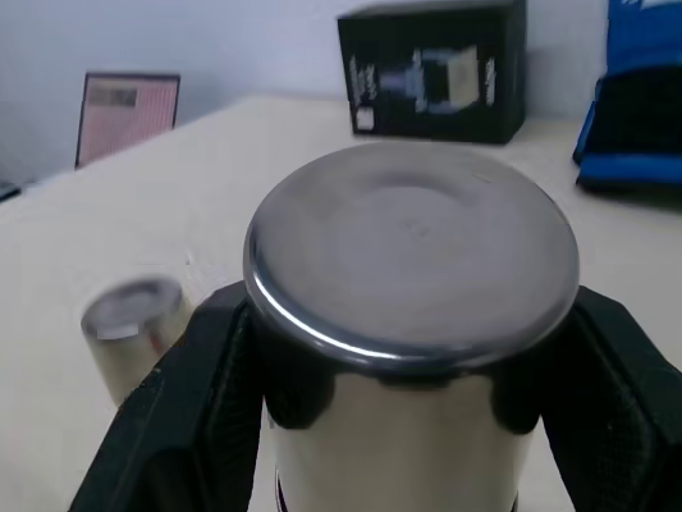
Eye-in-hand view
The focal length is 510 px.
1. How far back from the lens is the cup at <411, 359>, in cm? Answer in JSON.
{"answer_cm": 6.1}
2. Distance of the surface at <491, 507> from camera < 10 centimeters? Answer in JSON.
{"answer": true}
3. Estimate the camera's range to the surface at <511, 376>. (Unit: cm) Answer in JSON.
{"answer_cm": 6.5}
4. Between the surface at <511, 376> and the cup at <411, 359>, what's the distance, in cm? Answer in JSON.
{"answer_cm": 1.5}
